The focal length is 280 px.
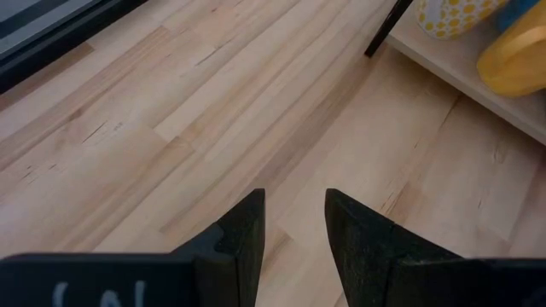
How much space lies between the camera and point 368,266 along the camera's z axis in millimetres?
72

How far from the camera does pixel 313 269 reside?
10.75 inches

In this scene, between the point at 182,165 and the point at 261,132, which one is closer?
the point at 182,165

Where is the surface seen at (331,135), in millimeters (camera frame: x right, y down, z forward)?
(66, -25, 325)

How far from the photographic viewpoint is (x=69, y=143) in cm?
27.0

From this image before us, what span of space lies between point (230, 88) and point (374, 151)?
0.610 ft

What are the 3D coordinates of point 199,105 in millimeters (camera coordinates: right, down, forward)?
(-84, -57, 307)

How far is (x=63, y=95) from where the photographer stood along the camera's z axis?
0.931 ft

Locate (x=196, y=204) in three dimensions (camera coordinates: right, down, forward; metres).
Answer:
(-0.077, 0.047, 0.273)

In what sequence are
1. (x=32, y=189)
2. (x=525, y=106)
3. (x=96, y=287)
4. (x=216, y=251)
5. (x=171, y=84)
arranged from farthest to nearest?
(x=525, y=106)
(x=171, y=84)
(x=32, y=189)
(x=216, y=251)
(x=96, y=287)

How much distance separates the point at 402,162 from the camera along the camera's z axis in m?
0.331

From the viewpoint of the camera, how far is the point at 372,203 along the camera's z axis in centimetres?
30.7

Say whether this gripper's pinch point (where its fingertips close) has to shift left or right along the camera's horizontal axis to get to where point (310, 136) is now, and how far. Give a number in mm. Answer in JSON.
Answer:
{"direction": "right", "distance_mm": 31}

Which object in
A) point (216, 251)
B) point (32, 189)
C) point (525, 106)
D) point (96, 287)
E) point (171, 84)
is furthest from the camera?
point (525, 106)

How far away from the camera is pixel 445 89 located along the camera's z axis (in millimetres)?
381

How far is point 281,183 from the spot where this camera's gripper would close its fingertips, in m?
0.186

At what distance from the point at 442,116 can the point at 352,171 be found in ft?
0.523

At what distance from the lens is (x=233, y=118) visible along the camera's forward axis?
31.0 cm

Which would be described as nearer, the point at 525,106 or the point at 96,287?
the point at 96,287

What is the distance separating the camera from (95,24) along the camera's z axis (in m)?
0.307

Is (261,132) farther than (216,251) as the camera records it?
Yes

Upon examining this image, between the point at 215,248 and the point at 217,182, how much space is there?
22.7cm

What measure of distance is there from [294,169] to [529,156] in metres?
0.328

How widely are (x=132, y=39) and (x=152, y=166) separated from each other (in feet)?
0.519

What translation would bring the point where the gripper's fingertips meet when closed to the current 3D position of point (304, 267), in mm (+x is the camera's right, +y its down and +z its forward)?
(19, 90, 162)

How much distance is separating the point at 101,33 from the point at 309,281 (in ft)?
1.163

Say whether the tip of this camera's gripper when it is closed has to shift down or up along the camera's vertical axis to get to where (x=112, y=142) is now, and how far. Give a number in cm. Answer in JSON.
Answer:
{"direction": "up", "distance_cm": 3.3}
